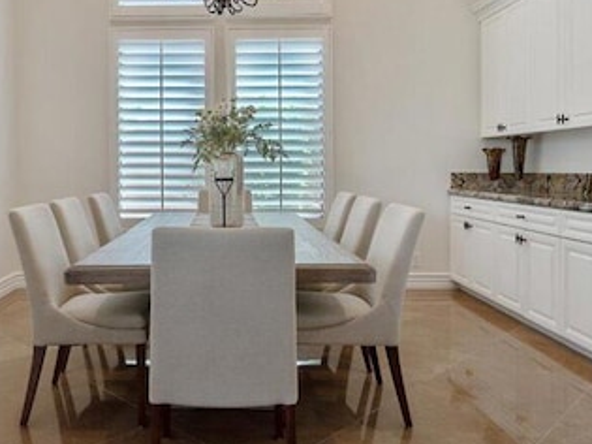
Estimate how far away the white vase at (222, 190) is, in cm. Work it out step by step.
Edge pixels: (223, 153), (227, 227)
Physical size ≈ 39.6 cm
Apparent size = √((227 - 223)² + (227 - 153)²) = 74 px
Focal length ≈ 560 px
Distance from the camera = focal length · physical size / apparent size = 560 · 39.6 / 74 = 299.7 cm
